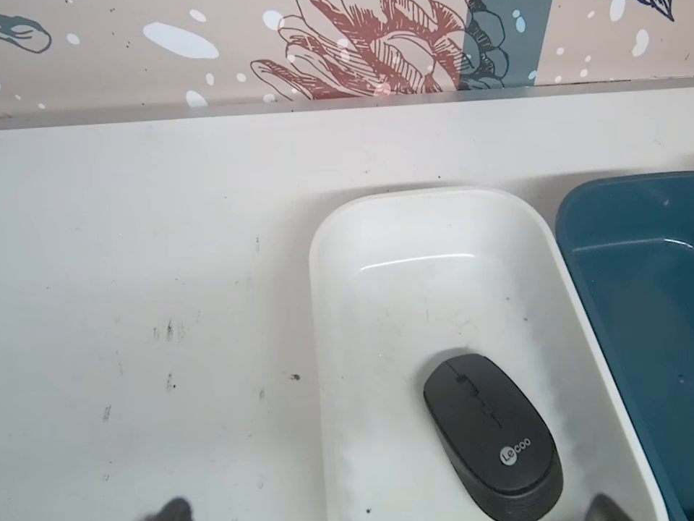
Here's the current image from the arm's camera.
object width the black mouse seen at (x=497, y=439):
2.3 inches
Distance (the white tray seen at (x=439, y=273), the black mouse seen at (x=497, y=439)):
5.1 inches
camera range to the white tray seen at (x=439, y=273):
14.9 inches
